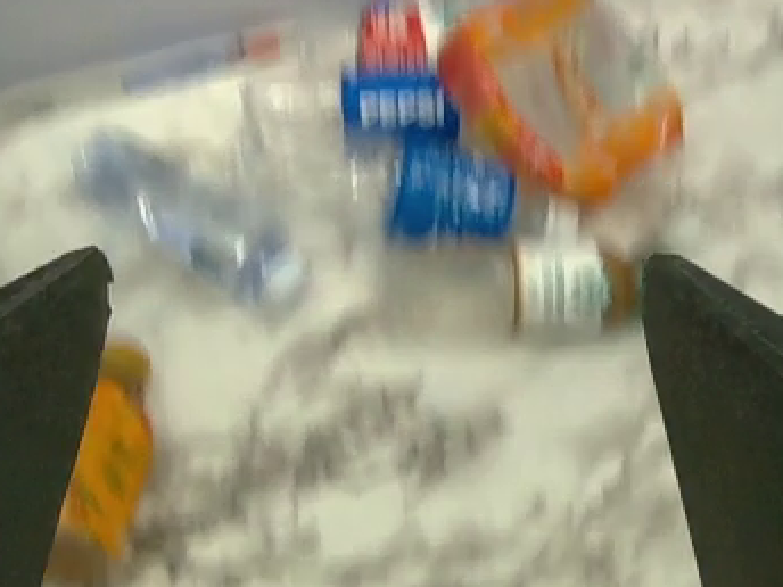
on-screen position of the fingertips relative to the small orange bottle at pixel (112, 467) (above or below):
Above
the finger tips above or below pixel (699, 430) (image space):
Above
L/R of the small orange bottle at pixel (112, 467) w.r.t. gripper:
Left
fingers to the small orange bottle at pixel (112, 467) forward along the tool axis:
8 cm
